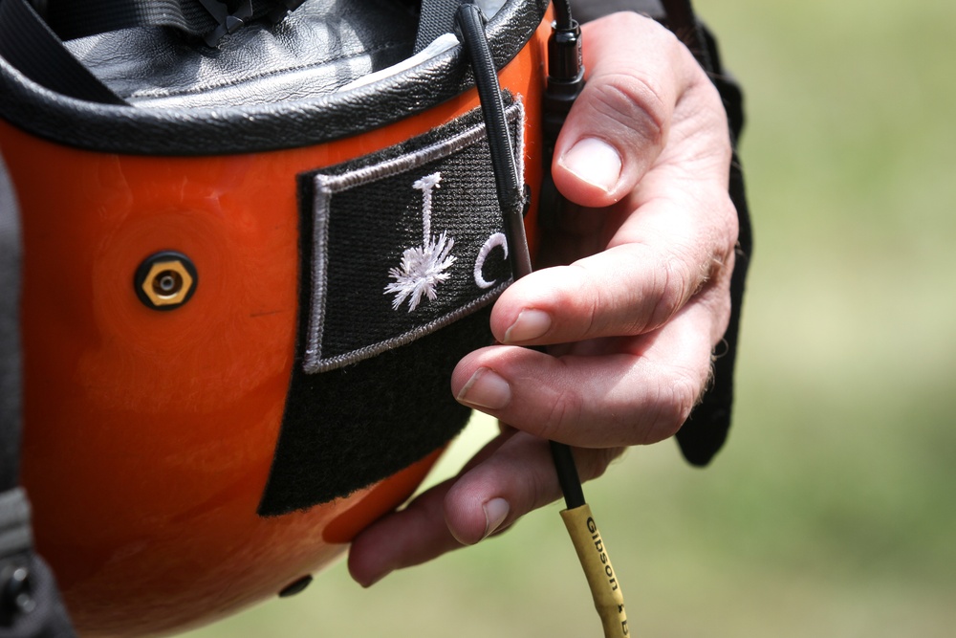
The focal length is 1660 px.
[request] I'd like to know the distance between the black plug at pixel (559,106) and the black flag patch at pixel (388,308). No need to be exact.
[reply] 8 cm
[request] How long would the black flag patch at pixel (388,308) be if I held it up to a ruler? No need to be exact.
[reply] 10 cm
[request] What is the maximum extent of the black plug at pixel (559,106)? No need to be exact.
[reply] 6 cm
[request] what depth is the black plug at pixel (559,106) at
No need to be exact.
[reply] 45 cm
